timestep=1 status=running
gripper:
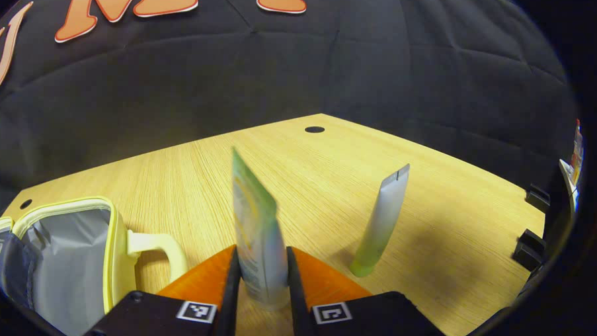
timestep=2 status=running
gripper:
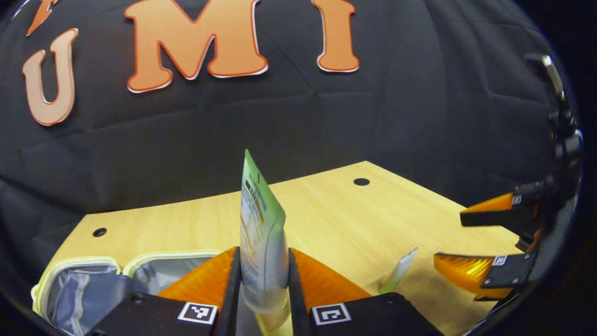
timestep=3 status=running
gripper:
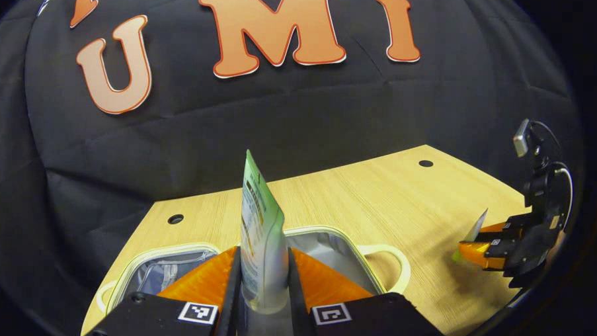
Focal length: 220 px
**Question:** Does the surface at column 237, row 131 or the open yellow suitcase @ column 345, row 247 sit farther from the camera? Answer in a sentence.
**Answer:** Out of the surface at column 237, row 131 and the open yellow suitcase @ column 345, row 247, the one further from the camera is the surface at column 237, row 131.

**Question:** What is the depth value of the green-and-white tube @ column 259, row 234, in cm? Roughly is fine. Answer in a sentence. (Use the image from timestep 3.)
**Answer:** The green-and-white tube @ column 259, row 234 lies at roughly 10 cm from the camera.

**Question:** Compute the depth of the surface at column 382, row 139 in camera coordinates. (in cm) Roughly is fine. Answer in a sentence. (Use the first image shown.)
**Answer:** The camera depth at the surface at column 382, row 139 is 51 cm.

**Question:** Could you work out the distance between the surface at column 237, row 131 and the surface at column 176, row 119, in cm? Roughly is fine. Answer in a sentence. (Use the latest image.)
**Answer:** Taking depth into account, the surface at column 237, row 131 and the surface at column 176, row 119 are 20 cm apart.

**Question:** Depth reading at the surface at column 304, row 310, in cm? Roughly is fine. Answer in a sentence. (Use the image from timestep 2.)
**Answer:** The surface at column 304, row 310 appears at a camera distance of 7 cm.

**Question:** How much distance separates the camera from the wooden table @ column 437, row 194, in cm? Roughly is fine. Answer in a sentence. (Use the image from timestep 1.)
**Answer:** The camera depth at the wooden table @ column 437, row 194 is 29 cm.

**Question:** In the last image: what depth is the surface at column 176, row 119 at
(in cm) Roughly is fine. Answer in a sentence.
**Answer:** From where the picture was taken, the surface at column 176, row 119 is about 54 cm away.

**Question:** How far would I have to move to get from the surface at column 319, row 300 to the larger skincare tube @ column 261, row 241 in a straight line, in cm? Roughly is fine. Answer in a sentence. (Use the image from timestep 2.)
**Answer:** distance from the surface at column 319, row 300 to the larger skincare tube @ column 261, row 241 is roughly 5 cm

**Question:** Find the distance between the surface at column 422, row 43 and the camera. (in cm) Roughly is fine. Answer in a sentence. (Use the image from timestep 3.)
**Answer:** Along the camera's viewing axis, the surface at column 422, row 43 is 54 cm out.

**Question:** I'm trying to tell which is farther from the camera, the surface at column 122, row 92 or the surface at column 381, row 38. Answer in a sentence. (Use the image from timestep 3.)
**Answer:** Seen from the camera, of the surface at column 122, row 92 and the surface at column 381, row 38 the further one is the surface at column 381, row 38.

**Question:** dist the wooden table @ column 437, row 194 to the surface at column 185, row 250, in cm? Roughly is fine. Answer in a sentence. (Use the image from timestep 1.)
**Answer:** The actual distance between the wooden table @ column 437, row 194 and the surface at column 185, row 250 is close to 38 cm.

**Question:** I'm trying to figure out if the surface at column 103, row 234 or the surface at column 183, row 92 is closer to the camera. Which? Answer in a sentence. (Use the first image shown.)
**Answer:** Comparing the surface at column 103, row 234 and the surface at column 183, row 92, the smaller distance from the camera belongs to the surface at column 103, row 234.

